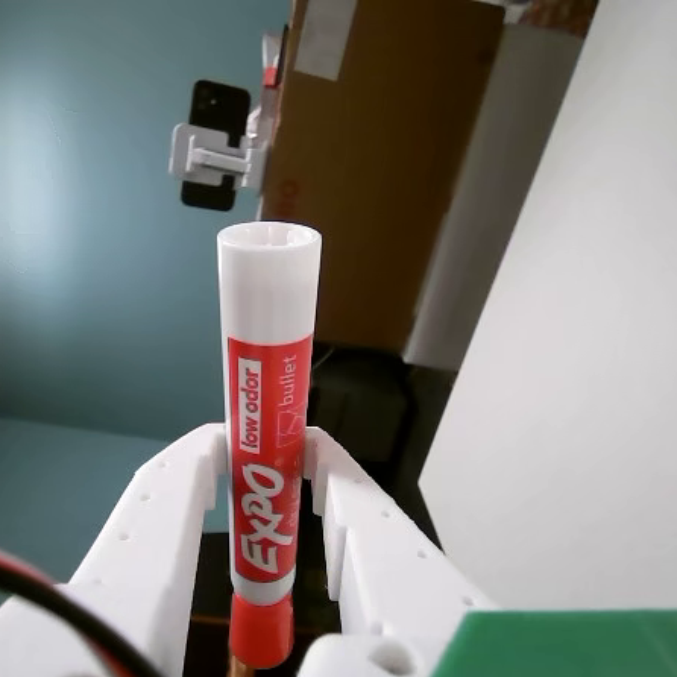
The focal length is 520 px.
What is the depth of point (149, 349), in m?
3.549
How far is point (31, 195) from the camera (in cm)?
321.0
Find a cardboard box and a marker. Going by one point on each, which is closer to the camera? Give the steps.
Cardboard box: at (384, 82), depth: about 63.5 cm
Marker: at (269, 424), depth: about 12.9 cm
Depths: 12.9 < 63.5
Closer: marker
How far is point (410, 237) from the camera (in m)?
0.712
